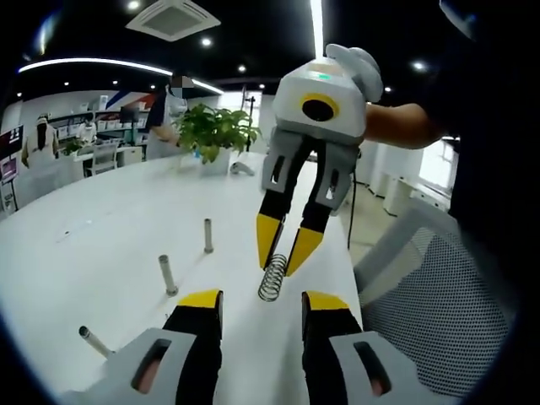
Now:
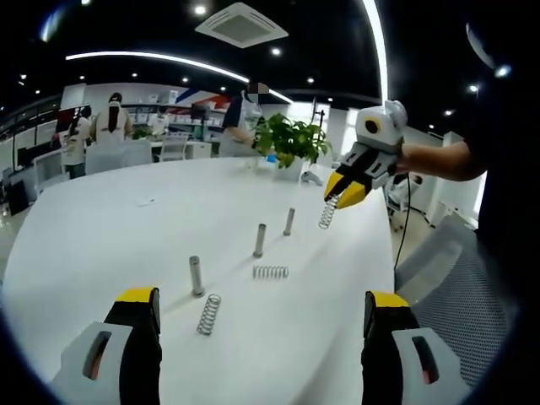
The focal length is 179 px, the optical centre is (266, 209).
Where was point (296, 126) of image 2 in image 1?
[219, 114]
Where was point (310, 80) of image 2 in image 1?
[242, 68]
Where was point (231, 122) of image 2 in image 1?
[155, 121]
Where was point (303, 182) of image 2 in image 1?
[232, 175]
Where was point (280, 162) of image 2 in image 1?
[204, 157]
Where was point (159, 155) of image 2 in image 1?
[90, 168]
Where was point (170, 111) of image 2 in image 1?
[101, 118]
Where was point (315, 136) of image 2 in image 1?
[242, 122]
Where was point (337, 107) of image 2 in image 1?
[270, 93]
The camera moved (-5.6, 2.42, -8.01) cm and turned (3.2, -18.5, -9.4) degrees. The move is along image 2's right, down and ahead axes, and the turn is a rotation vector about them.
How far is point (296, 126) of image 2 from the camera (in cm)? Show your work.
Same point in image 1: (219, 114)
Lens distortion: too large to triangulate
Depth by eye ≈ 80.8 cm
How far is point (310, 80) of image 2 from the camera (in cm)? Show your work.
Same point in image 1: (242, 68)
Lens distortion: too large to triangulate
Depth by eye ≈ 368.7 cm
